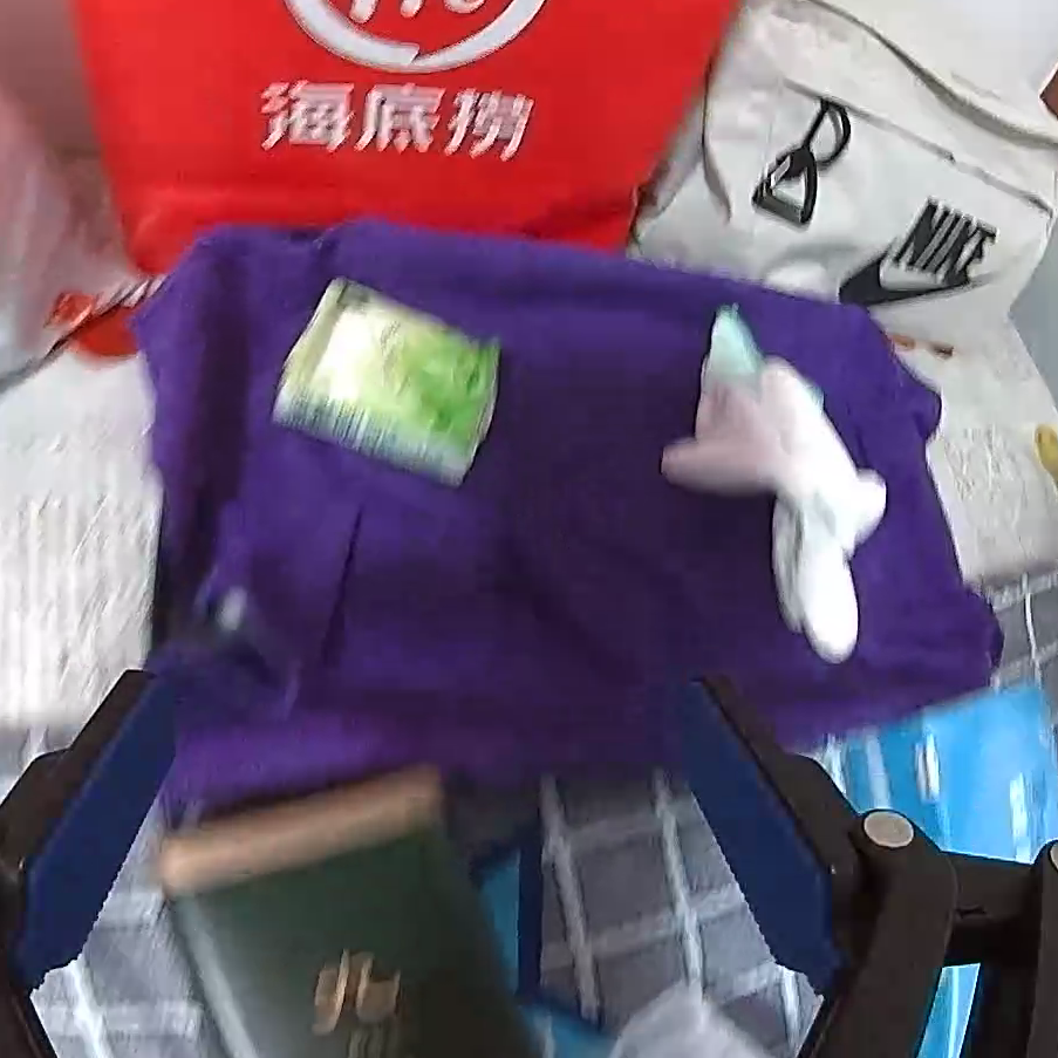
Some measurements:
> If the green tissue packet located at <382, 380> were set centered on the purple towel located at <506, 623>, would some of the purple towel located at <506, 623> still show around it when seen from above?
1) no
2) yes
2
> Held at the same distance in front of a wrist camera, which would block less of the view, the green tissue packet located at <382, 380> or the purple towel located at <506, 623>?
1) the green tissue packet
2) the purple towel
1
